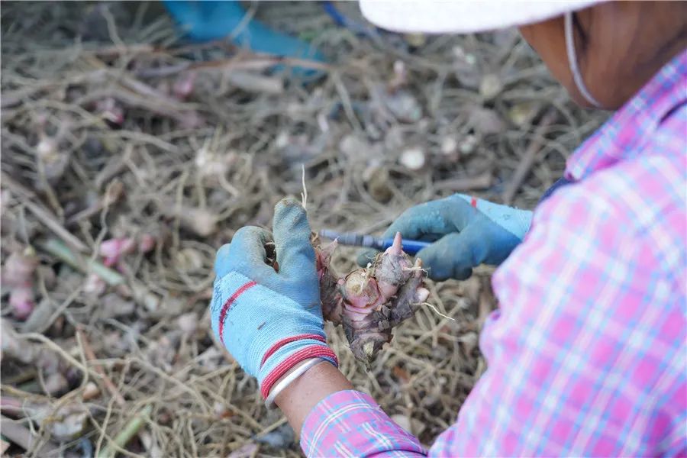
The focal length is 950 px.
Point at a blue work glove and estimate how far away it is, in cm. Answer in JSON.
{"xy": [269, 298], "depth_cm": 87.1}
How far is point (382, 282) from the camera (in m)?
0.945
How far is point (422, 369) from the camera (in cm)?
117.7
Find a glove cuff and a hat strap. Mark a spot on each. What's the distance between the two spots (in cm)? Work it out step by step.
Glove cuff: at (291, 358), depth ~ 82.0 cm
Hat strap: at (574, 62), depth ~ 70.3 cm
Offset in the image plane ~ 32.0 cm
Depth offset = 82.0 - 70.3 = 11.7 cm
Distance = sqrt(offset in the image plane**2 + depth offset**2) = sqrt(32.0**2 + 11.7**2) = 34.1 cm
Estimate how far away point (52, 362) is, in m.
1.156
